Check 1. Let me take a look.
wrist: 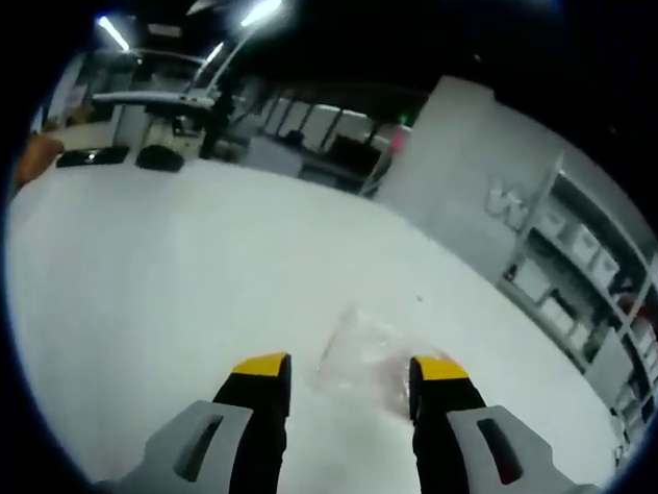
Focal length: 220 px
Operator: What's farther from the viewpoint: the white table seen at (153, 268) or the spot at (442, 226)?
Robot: The spot at (442, 226) is the more distant one.
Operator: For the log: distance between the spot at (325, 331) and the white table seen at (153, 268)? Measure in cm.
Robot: About 14.8 cm.
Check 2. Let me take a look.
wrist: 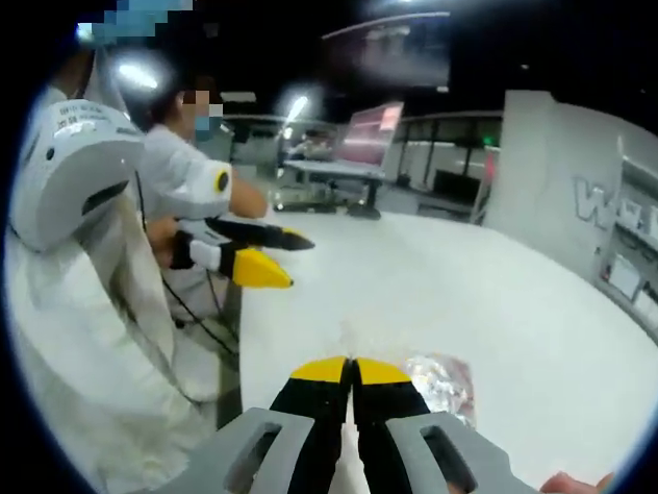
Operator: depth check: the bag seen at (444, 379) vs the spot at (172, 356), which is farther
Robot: The spot at (172, 356), I'd say.
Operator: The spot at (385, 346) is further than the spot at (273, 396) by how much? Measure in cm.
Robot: 5.8 cm behind.
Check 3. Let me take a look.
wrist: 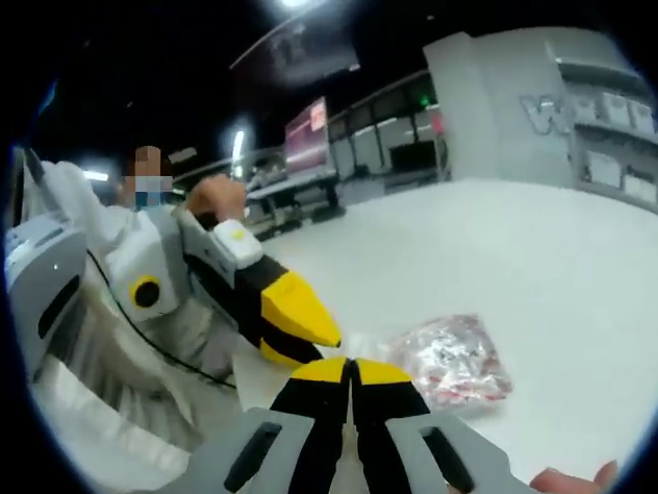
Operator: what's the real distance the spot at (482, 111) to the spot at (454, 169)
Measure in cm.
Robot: I get 94.4 cm.
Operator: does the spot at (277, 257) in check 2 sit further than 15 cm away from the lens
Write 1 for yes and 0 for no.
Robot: 1
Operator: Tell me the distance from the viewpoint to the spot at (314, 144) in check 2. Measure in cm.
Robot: Close to 414.4 cm.
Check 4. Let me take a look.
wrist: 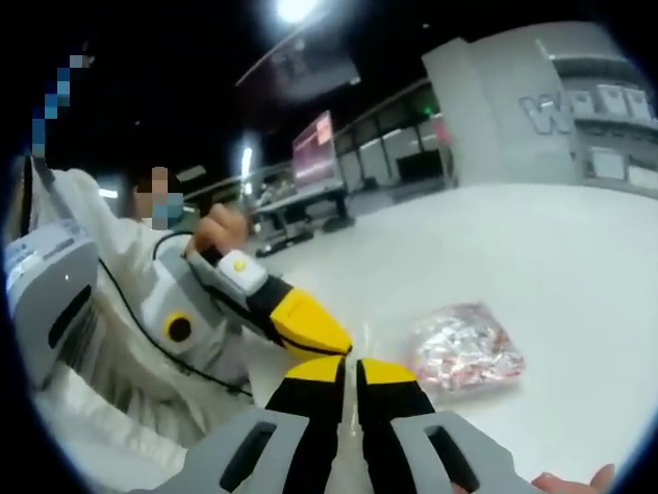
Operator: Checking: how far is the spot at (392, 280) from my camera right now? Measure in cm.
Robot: The camera is 24.8 cm from the spot at (392, 280).
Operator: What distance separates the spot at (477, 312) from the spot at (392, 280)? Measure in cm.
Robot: 12.8 cm or so.
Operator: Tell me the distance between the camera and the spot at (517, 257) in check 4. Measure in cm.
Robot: Close to 19.3 cm.
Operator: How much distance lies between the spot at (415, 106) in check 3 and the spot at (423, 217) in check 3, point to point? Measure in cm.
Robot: Looks like 354.8 cm.
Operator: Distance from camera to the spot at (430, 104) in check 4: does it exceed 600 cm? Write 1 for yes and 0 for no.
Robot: 0
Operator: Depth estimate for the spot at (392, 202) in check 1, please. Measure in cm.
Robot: 264.6 cm, roughly.
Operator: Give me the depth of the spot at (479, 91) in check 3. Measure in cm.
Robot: Roughly 173.2 cm.
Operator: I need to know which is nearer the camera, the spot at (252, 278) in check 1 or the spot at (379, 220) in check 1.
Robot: It looks like the spot at (252, 278) in check 1 is nearer.
